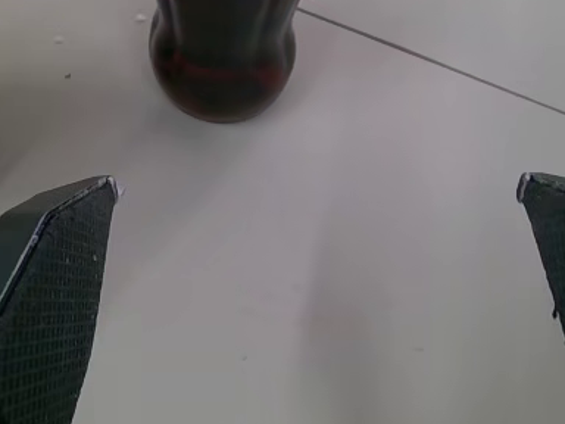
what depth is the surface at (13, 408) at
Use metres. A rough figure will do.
Its depth is about 0.06 metres.
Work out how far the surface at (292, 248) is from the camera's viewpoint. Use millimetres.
225 millimetres from the camera.
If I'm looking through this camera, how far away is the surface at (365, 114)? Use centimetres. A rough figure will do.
Approximately 26 centimetres.
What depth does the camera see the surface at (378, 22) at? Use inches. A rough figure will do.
It's 11 inches away.
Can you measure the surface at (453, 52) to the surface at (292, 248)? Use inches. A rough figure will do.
About 5 inches, straight-line.
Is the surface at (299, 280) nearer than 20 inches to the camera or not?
Yes
